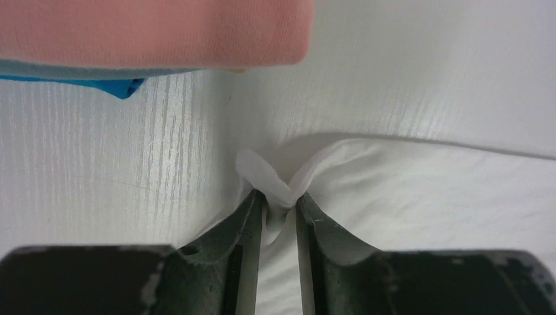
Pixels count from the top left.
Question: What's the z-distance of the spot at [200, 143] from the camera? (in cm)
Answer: 13.6 cm

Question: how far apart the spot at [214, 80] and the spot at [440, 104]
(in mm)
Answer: 116 mm

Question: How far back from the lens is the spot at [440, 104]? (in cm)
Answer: 14.9 cm

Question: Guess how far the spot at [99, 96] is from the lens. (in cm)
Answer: 12.1 cm

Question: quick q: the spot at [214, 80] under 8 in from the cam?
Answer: yes

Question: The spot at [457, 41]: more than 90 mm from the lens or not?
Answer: yes

